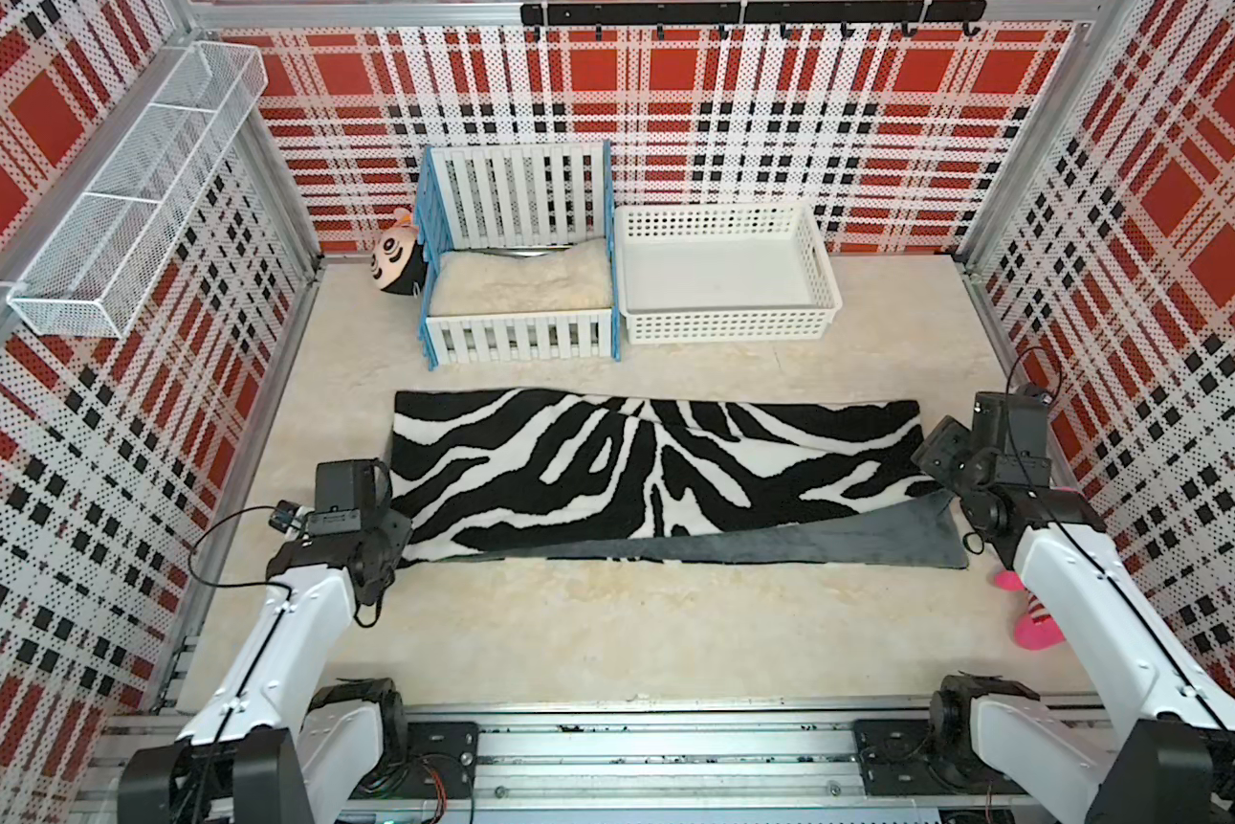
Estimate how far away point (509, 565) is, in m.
0.891
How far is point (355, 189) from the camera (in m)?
1.197
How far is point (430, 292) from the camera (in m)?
1.080
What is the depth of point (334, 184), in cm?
118.4
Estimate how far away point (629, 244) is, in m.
1.246
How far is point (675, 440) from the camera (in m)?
0.970
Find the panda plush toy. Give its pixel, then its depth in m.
(397, 262), 1.115 m
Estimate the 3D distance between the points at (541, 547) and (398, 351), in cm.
41.6
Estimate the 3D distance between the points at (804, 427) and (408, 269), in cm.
65.4
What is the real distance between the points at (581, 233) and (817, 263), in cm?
40.7
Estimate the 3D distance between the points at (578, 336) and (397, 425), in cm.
28.9
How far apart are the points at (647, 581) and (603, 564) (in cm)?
5.9
